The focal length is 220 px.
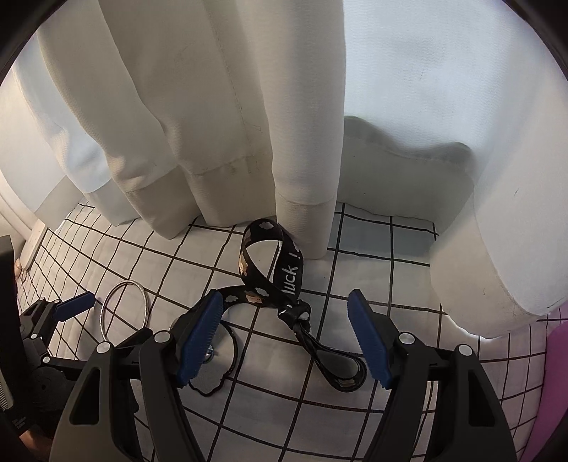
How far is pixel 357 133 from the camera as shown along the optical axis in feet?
0.397

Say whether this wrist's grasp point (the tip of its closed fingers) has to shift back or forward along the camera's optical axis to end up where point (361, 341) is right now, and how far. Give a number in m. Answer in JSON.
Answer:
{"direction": "back", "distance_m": 0.041}

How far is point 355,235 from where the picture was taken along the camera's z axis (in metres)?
0.168

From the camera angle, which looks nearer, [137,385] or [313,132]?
[313,132]

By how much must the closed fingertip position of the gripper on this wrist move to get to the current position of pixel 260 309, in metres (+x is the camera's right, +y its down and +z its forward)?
(-0.017, 0.011, 0.020)

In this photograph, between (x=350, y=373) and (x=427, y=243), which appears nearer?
(x=350, y=373)

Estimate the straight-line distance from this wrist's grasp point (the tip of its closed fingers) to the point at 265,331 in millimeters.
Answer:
31

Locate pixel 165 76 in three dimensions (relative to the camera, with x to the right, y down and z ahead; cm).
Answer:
(-5.9, -8.3, 7.3)

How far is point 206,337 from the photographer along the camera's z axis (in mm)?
86

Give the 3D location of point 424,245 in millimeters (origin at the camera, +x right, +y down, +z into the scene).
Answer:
(117, 3, 154)

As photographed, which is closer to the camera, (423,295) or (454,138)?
(454,138)

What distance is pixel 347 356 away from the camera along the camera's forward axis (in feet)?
0.407

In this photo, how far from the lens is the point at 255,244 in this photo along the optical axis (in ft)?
0.429

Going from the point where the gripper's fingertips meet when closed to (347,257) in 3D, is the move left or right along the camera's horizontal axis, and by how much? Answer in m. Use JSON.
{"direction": "right", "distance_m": 0.048}

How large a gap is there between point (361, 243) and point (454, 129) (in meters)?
0.112

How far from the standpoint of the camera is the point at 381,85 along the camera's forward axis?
0.087 metres

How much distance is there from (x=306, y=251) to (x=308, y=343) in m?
0.060

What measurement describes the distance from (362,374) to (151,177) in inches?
7.93

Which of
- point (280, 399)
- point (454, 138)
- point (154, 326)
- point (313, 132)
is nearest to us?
point (313, 132)

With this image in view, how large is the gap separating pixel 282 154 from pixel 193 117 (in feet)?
0.203

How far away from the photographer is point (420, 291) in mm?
136

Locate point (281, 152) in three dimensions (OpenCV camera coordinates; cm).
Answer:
(-0.1, -3.4, 7.8)

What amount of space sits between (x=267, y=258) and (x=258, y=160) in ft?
0.196

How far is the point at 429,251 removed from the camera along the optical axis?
0.151 metres

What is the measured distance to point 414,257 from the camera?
15.1 cm

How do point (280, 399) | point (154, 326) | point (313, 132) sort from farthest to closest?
1. point (154, 326)
2. point (280, 399)
3. point (313, 132)

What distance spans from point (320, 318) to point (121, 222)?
248 mm
